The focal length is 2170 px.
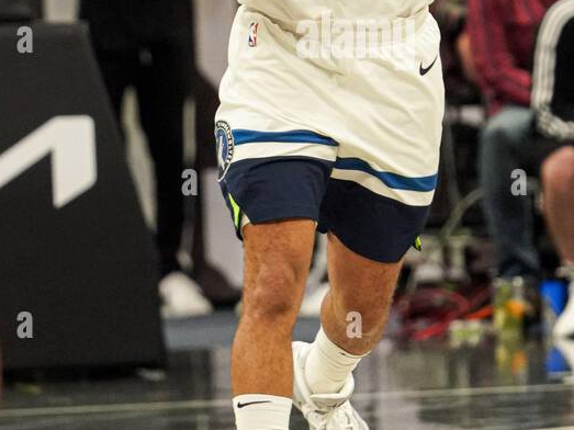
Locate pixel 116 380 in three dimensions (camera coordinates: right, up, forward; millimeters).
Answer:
(-734, -712, 9443)

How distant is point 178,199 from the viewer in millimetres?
11373

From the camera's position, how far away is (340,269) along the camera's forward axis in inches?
244

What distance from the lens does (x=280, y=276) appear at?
567 cm

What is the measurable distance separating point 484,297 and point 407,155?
18.1ft

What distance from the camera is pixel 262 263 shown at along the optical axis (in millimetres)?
5677

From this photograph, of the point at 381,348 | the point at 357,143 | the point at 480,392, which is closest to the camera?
the point at 357,143

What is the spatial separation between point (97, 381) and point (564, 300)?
9.02 feet

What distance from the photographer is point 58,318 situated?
9.28 meters

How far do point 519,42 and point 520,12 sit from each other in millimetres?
172

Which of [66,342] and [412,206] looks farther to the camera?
[66,342]

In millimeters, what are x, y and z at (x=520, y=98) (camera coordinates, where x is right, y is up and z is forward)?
(1186, 592, 10944)

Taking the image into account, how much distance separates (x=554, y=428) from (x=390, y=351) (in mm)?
2712

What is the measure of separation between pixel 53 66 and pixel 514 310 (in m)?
2.79

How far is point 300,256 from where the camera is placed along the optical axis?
18.6 feet

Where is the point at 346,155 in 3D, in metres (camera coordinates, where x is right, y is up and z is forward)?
(0.16, 0.16, 5.94)

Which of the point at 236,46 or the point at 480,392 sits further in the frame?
the point at 480,392

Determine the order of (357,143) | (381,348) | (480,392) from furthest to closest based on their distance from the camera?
(381,348), (480,392), (357,143)

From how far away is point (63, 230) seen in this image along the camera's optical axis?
9249 millimetres

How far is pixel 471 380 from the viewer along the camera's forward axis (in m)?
9.29

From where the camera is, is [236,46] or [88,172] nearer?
[236,46]

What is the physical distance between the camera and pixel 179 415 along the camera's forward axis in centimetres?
853

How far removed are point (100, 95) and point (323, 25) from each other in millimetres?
3482
